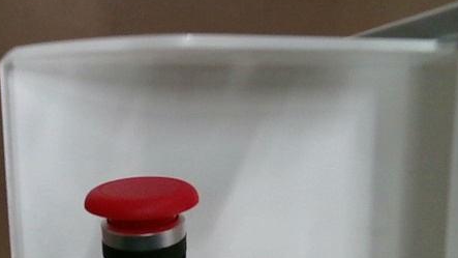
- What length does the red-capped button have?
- approx. 3.8 cm
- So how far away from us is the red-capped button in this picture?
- approx. 13.1 cm
